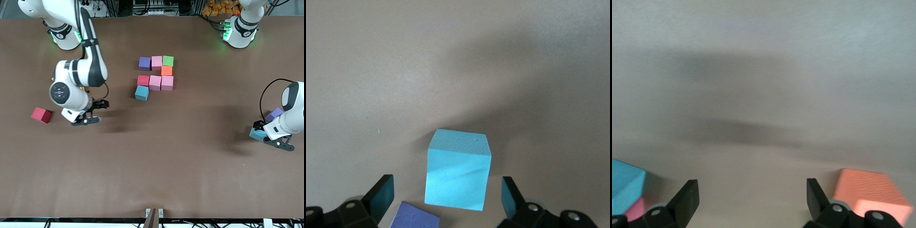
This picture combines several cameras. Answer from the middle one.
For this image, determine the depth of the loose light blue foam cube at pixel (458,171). 7 inches
